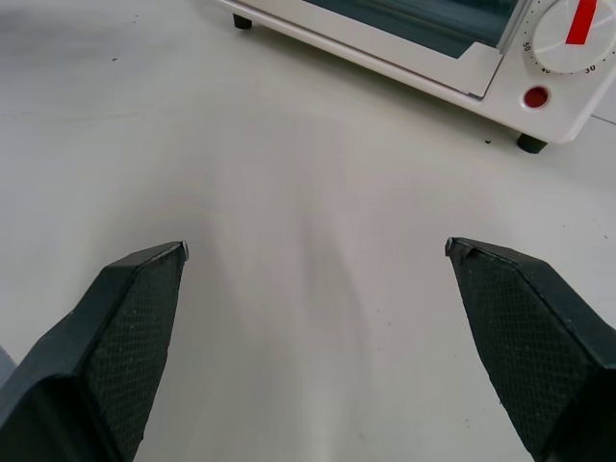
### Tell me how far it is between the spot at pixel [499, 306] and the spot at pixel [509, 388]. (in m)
Close to 0.016 m.

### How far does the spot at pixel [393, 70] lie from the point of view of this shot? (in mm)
260 mm or so.

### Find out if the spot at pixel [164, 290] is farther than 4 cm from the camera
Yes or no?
yes

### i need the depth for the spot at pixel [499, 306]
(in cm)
Its depth is about 7.8 cm.

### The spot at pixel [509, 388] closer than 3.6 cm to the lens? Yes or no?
no

